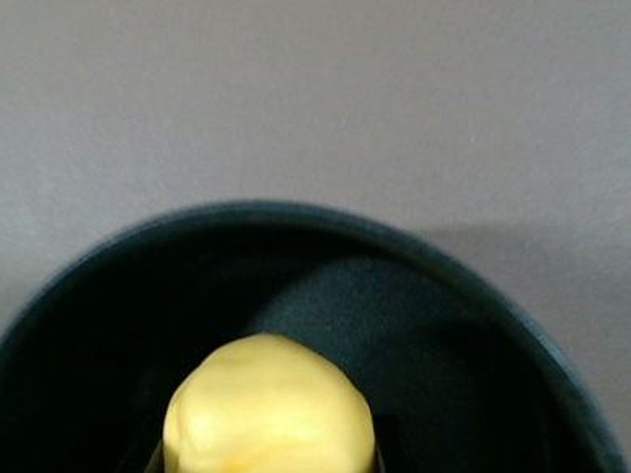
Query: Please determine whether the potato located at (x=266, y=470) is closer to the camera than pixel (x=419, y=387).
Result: Yes.
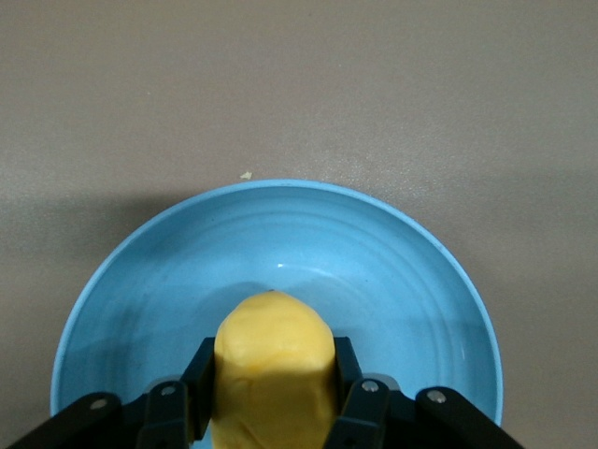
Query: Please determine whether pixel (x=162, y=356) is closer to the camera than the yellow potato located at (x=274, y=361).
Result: No.
